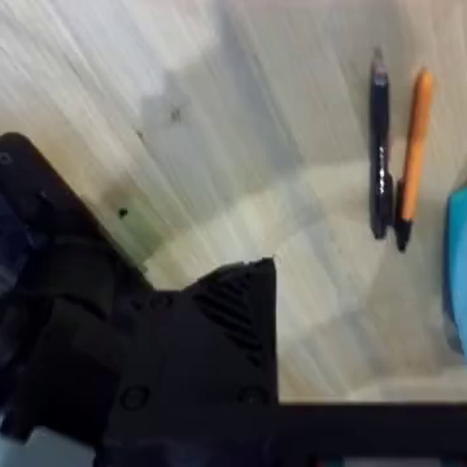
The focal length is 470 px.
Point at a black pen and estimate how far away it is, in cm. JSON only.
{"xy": [382, 212], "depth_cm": 36.7}
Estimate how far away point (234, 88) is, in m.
0.30
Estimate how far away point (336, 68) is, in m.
0.31
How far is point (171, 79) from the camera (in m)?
0.29
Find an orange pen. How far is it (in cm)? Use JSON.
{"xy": [407, 183], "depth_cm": 35.8}
